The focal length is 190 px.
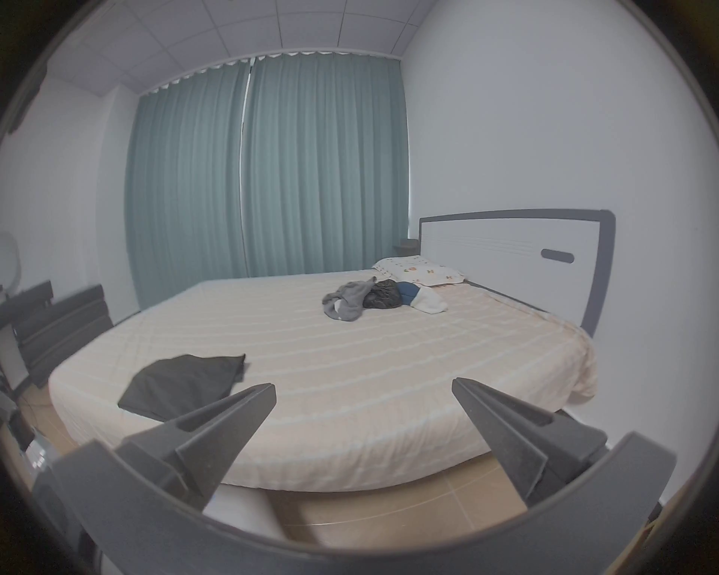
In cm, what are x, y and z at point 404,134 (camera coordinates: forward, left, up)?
(171.3, -49.0, 163.6)

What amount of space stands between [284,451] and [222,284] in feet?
4.82

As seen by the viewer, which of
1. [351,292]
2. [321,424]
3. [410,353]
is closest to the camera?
[321,424]

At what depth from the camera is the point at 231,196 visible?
5.085ft

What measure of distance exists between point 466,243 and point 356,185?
1206mm

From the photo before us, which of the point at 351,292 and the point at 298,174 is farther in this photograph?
the point at 298,174

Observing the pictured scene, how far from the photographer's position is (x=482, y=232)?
975 mm

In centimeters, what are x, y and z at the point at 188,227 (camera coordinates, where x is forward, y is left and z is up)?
(150.4, 170.2, 60.6)

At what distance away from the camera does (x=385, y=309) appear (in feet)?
2.69

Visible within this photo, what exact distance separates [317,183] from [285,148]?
0.49m

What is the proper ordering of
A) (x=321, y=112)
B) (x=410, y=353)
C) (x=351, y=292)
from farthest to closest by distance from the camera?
(x=321, y=112)
(x=351, y=292)
(x=410, y=353)

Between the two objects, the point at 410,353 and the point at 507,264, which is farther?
the point at 507,264

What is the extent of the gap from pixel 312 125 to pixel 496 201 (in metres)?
1.77

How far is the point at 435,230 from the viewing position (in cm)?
146.5

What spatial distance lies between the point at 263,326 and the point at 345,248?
139.6 centimetres

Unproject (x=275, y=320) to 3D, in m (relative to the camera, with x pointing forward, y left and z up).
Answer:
(0.727, 0.332, -0.127)

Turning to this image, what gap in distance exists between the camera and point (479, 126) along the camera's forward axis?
2.694 feet

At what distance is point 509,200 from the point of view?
0.77m

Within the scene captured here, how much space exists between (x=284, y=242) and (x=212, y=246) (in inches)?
29.55

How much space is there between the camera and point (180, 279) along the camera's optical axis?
1.62 metres

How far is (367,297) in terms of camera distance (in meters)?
0.84

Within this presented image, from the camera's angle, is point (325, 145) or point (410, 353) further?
point (325, 145)

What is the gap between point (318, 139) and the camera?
158.2cm
